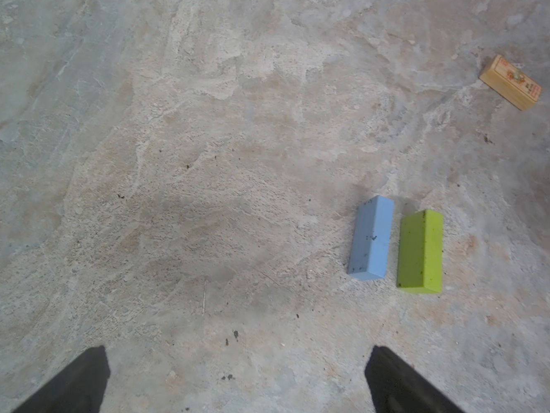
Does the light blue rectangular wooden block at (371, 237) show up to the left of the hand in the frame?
no
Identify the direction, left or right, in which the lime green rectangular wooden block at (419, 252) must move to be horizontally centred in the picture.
left
